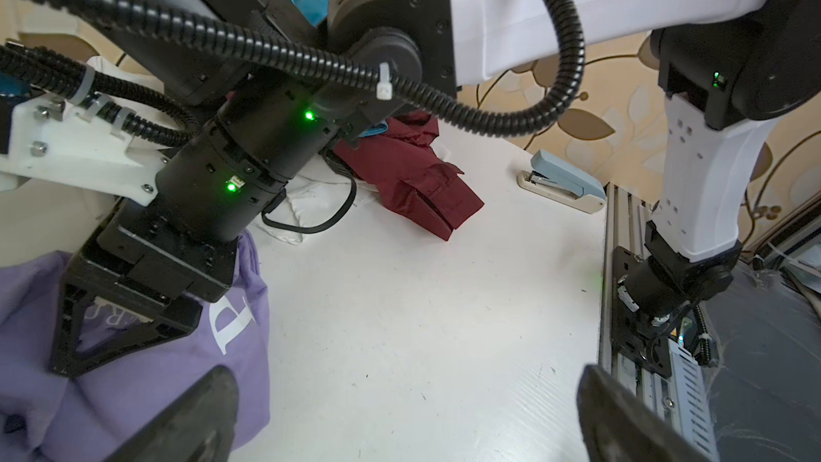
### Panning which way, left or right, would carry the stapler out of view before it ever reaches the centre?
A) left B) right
A) left

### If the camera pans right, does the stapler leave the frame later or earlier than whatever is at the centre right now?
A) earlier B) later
B) later

